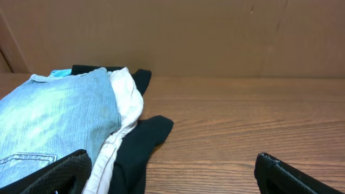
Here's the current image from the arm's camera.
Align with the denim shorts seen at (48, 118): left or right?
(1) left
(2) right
1
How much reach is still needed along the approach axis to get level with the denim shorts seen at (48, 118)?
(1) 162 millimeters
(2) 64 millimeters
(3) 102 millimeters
1
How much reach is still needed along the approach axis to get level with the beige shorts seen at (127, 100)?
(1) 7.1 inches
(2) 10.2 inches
2
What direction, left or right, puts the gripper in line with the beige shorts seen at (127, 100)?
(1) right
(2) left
2
